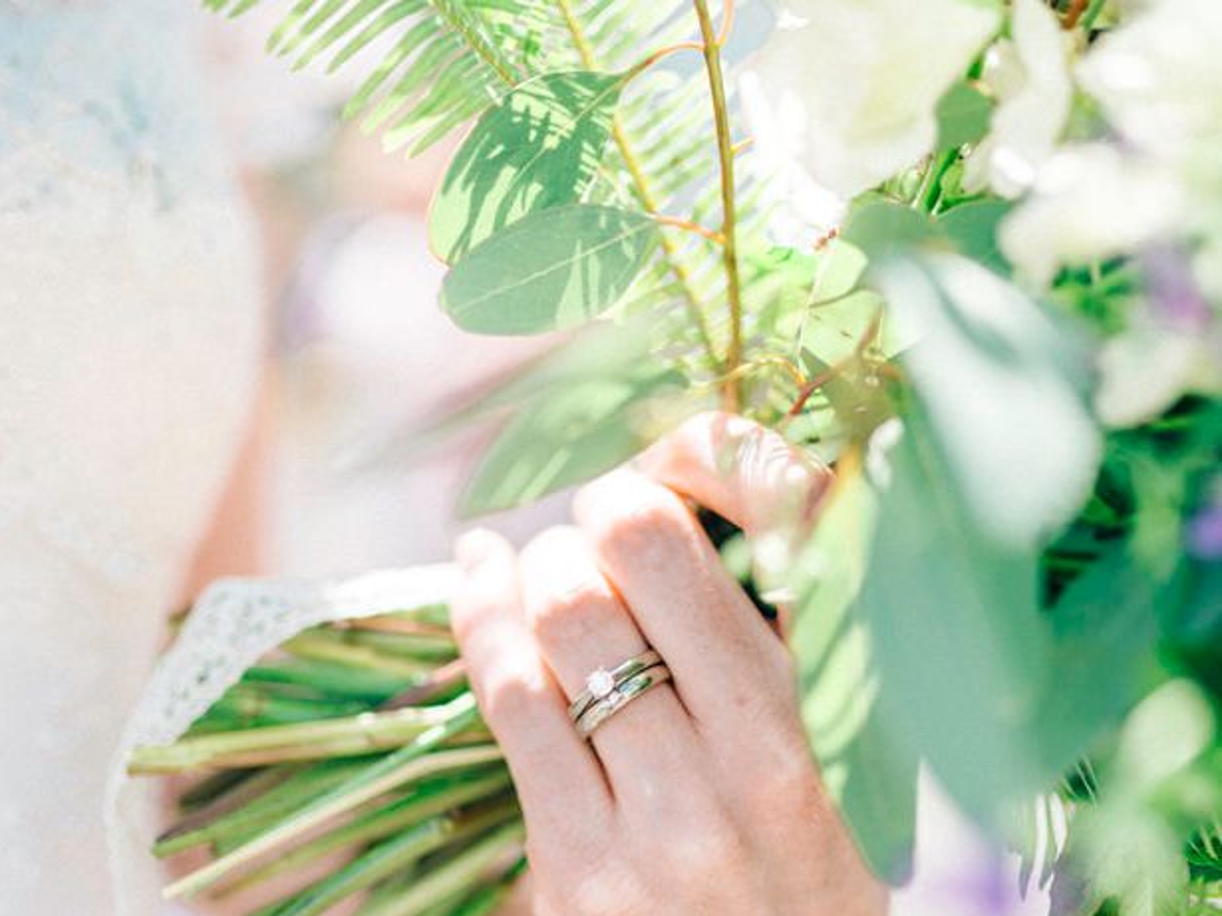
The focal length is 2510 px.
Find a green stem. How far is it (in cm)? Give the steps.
Location: (293, 740)
Edges: (130, 763), (463, 712)
Span in the image = √((463 - 130)² + (763 - 712)²) = 337 px
Physical span ≈ 7.6 cm
Distance = focal length · physical span / span in the image = 2510 · 7.6 / 337 = 56.6 cm
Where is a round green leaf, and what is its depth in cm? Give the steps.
Location: (549, 271)
Edges: (442, 306), (656, 231)
Span in the image = √((656 - 442)² + (306 - 231)²) = 227 px
Physical span ≈ 3.9 cm
Distance = focal length · physical span / span in the image = 2510 · 3.9 / 227 = 43.1 cm
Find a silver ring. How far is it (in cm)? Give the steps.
Location: (620, 698)
Edges: (577, 728), (666, 666)
Span in the image = √((666 - 577)² + (728 - 666)²) = 108 px
Physical span ≈ 2.0 cm
Distance = focal length · physical span / span in the image = 2510 · 2.0 / 108 = 46.5 cm
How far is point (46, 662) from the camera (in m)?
0.587
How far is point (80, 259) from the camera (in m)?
0.571
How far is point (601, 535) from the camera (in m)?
0.481
